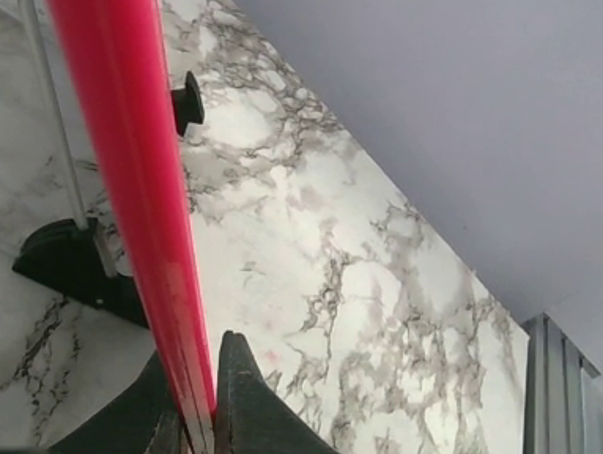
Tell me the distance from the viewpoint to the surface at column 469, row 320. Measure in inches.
That's 21.3 in.

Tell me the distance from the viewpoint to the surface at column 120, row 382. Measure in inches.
That's 10.2 in.

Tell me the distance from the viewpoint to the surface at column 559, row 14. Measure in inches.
That's 20.4 in.

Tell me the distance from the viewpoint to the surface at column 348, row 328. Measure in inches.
That's 16.0 in.

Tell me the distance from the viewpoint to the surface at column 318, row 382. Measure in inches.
That's 14.0 in.

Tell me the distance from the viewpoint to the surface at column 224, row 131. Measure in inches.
That's 16.9 in.

